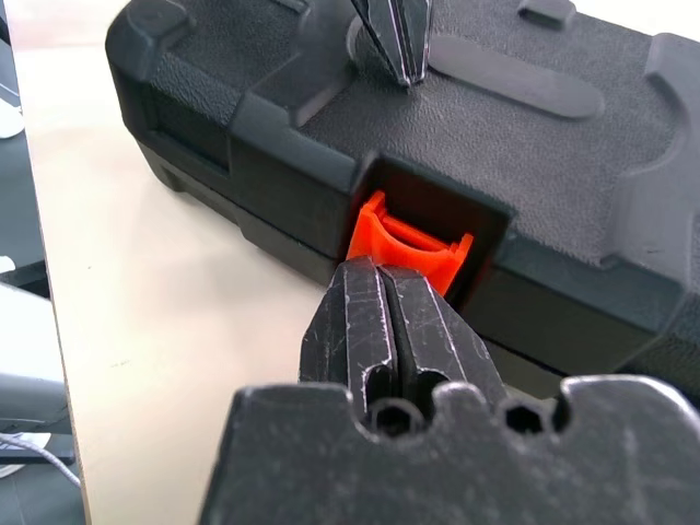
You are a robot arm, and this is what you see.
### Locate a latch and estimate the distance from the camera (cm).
[406, 249], 9.9 centimetres

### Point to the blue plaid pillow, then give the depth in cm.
Blue plaid pillow not found

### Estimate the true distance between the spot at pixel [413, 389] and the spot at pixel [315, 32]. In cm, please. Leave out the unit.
11.6

